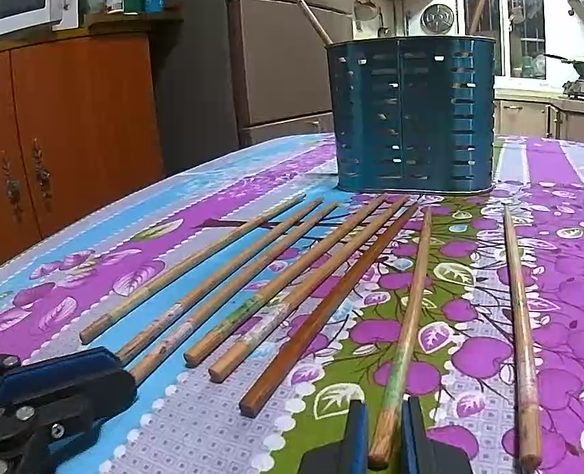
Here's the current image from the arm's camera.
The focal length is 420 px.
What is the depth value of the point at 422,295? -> About 7.6 inches.
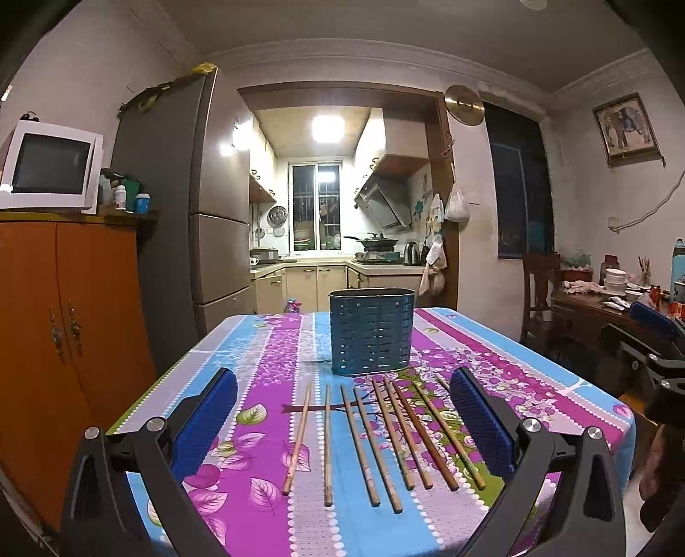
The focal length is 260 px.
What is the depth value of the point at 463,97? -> About 56.2 inches.
